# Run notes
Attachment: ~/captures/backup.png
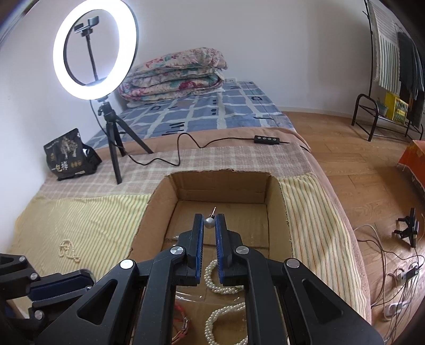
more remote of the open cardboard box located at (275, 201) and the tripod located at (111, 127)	The tripod
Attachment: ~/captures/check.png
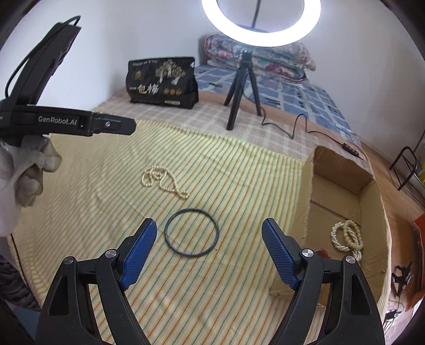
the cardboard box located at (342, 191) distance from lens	251 millimeters
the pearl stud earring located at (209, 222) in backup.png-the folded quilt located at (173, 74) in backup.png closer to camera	The pearl stud earring
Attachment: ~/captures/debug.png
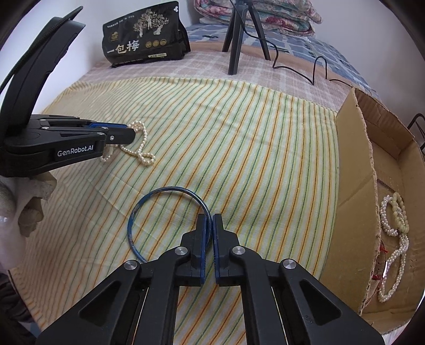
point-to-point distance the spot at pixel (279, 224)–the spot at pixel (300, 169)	60 millimeters
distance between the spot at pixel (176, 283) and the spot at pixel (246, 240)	69 millimeters
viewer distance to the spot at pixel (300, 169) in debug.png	141 millimeters
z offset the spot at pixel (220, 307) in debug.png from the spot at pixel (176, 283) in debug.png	30 millimeters
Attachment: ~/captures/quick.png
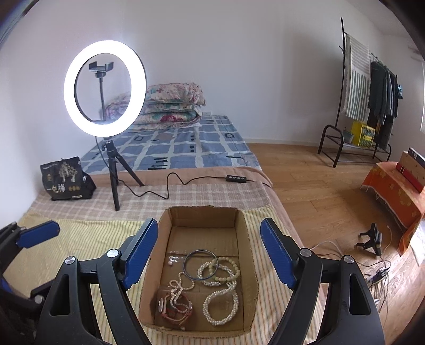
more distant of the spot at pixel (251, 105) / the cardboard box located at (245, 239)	The spot at pixel (251, 105)
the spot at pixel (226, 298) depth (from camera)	228 millimeters
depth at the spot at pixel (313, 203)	909 millimeters
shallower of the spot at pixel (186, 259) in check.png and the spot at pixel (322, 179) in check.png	The spot at pixel (186, 259) in check.png
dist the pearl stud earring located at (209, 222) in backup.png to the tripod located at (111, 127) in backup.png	352 millimeters
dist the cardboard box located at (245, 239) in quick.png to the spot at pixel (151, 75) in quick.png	1608 millimeters
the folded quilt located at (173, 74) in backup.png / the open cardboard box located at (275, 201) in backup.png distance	1005 millimeters
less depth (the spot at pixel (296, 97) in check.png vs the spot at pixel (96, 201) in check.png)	The spot at pixel (96, 201) in check.png
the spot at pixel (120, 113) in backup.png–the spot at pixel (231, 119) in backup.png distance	910 millimeters
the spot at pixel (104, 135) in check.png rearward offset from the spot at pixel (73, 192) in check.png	109 millimeters
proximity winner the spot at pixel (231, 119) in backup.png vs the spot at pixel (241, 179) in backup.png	The spot at pixel (241, 179) in backup.png
